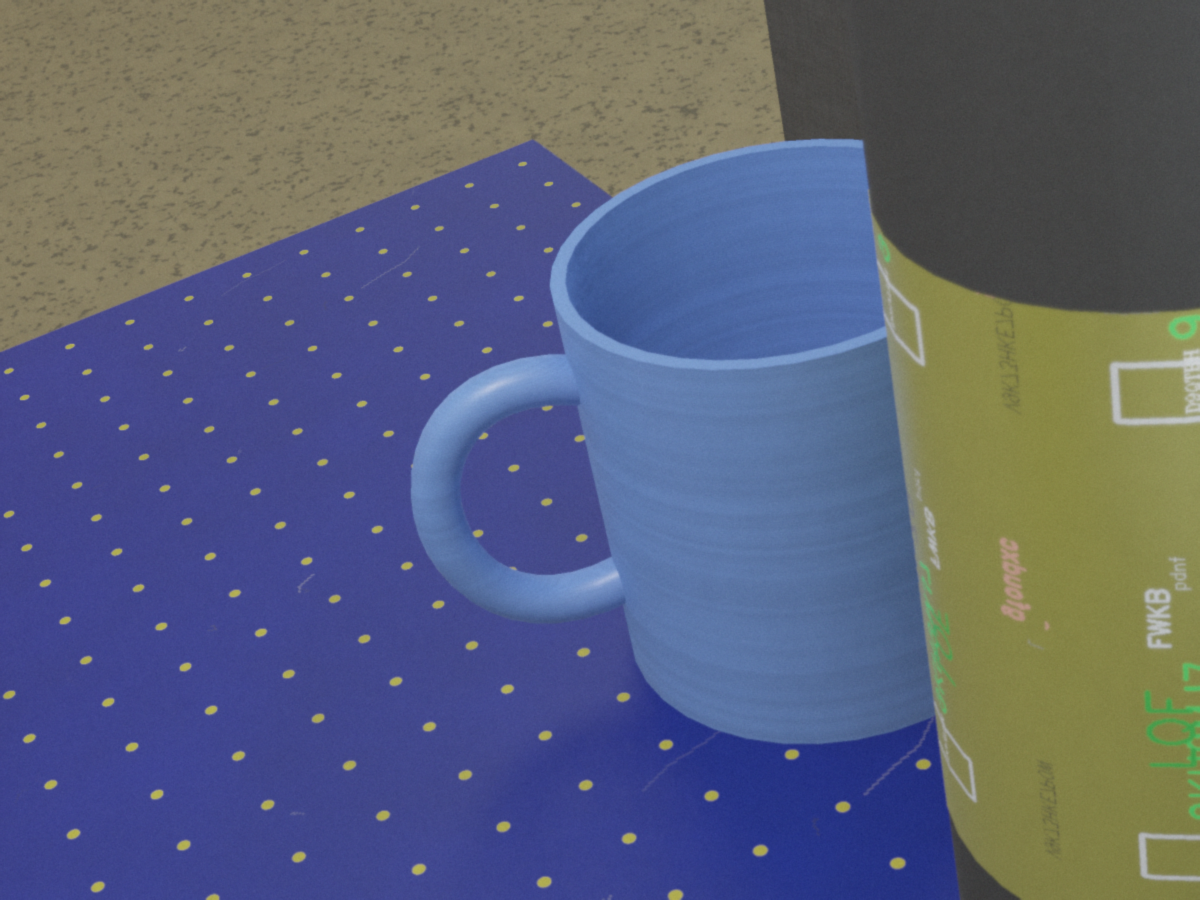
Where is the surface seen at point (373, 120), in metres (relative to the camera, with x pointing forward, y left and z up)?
(2.522, 0.268, 0.389)

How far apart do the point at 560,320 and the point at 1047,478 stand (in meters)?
0.148

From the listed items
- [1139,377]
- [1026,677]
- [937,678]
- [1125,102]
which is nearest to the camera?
[1125,102]

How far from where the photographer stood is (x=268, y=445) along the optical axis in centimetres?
55.3

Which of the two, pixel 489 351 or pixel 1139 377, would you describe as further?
pixel 489 351

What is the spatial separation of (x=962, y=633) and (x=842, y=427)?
3.21 inches

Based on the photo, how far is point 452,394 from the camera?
41.1 cm

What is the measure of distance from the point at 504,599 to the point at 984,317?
7.30 inches

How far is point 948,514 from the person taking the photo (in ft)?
0.964

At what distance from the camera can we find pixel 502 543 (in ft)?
1.634

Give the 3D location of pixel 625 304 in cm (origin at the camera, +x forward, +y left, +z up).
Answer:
(44.3, -0.5, 3.0)

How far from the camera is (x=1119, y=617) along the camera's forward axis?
282 millimetres

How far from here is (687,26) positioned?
257.8 centimetres

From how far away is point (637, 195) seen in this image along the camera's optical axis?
0.436 m

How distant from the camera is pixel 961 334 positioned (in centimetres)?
27.1

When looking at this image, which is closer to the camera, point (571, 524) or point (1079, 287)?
point (1079, 287)

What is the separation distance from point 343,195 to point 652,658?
6.507 feet

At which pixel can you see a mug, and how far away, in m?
[722,453], 0.386 m
